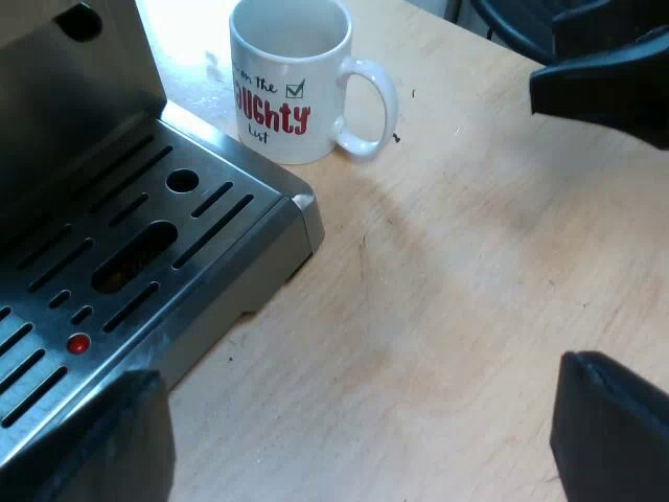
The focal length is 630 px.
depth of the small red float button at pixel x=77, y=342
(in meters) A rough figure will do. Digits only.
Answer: 0.31
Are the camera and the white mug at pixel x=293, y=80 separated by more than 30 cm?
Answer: yes
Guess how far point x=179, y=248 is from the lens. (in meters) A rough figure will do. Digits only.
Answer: 0.35
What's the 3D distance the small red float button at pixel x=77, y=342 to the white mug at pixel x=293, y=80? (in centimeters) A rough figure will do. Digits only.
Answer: 20
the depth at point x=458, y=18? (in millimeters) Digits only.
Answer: 1282
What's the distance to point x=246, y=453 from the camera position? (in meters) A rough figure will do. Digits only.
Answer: 0.34
